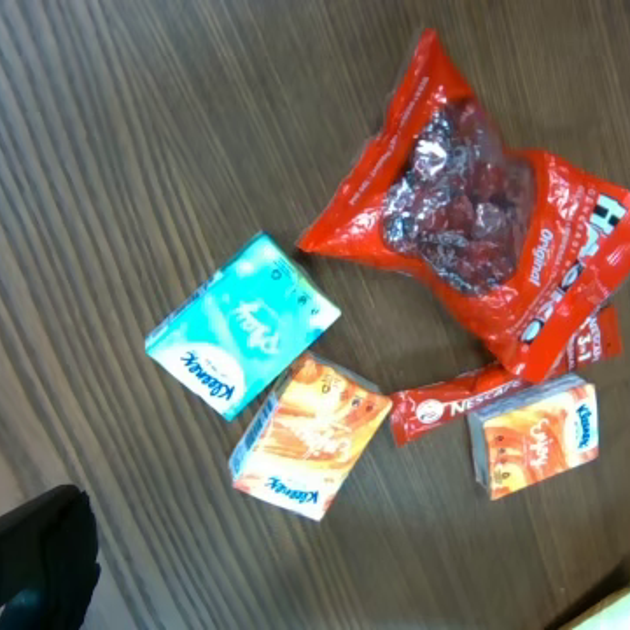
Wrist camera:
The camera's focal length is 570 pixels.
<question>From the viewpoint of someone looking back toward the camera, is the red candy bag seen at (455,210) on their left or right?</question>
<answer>left</answer>
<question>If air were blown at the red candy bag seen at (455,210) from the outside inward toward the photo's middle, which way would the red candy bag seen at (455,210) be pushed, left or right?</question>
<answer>left</answer>
